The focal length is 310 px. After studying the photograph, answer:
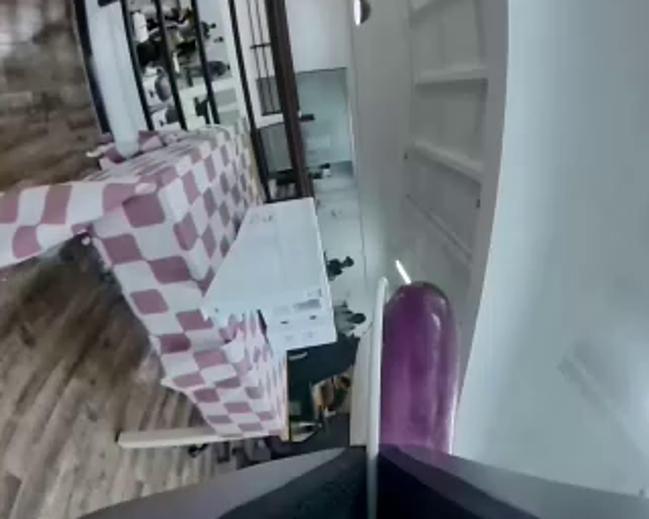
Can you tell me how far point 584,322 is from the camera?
237.3 centimetres

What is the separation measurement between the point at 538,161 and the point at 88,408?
8.791ft

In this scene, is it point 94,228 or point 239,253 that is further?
point 239,253

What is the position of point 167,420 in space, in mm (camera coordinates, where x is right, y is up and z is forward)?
(-904, -875, 1528)

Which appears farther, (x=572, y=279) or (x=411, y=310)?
(x=572, y=279)

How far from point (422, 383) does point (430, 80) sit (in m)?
6.30

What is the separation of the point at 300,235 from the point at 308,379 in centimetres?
140.6

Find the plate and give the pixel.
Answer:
(379, 365)

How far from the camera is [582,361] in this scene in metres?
2.45

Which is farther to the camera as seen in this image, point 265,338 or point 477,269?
point 477,269

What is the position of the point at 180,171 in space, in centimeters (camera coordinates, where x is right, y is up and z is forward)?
(-30.7, 18.8, 63.4)

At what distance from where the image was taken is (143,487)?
1136mm

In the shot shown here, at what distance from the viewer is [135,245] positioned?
0.61 m

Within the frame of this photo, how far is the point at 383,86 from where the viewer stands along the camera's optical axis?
5713 mm

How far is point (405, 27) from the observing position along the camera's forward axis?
16.618ft

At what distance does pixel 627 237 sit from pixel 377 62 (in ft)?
17.49

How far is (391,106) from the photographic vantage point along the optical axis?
5887mm

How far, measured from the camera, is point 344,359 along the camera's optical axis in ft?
7.12

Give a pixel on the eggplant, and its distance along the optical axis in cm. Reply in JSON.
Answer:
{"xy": [420, 361], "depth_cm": 14.3}
